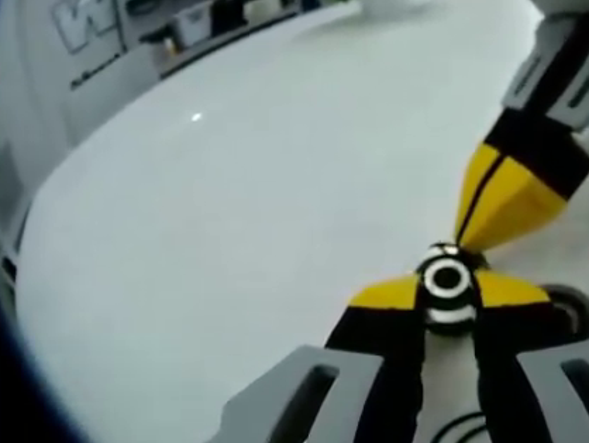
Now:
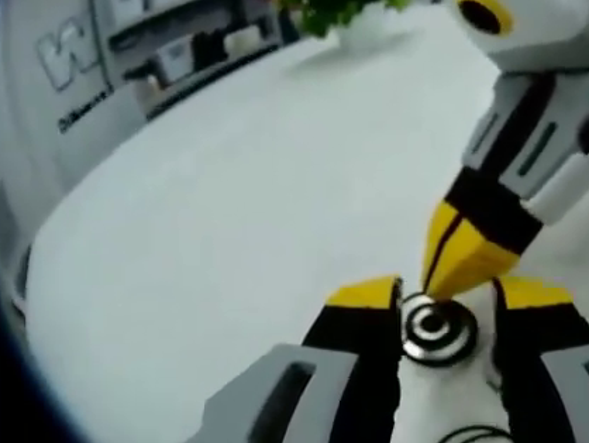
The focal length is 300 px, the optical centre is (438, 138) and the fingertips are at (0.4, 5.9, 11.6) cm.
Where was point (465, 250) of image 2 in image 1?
[508, 191]
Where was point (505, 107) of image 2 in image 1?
[548, 50]
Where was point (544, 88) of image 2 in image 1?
out of view
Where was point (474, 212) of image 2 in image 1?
[518, 151]
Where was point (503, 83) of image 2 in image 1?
[546, 27]
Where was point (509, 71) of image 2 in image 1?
[553, 13]
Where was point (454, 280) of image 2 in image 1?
[492, 228]
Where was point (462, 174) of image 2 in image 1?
[503, 116]
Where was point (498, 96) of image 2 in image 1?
[540, 40]
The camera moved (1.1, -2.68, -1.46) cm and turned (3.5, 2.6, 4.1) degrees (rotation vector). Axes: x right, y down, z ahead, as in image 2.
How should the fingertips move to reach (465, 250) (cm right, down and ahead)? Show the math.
Match in image 1: (508, 191)
Lens distortion: too large to triangulate
Depth: about 12.2 cm
Right of the camera: about 1.1 cm
Down from the camera: about 4.8 cm
From the fingertips = (right, down, depth) - fingertips = (1.1, 4.8, 12.2) - (0.4, 5.9, 11.6) = (0.7, -1.1, 0.6) cm
Between the fingers? maybe
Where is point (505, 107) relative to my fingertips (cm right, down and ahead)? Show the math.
Match in image 1: (548, 50)
Lens distortion: too large to triangulate
Depth: about 16.0 cm
Right of the camera = (x - centre x) * depth / focal length = (505 - 438) * 16.0 / 300 = 3.6 cm
Down from the camera = (y - centre y) * depth / focal length = (107 - 138) * 16.0 / 300 = -1.7 cm
From the fingertips = (right, down, depth) - fingertips = (3.6, -1.7, 16.0) - (0.4, 5.9, 11.6) = (3.2, -7.6, 4.4) cm
Between the fingers? no
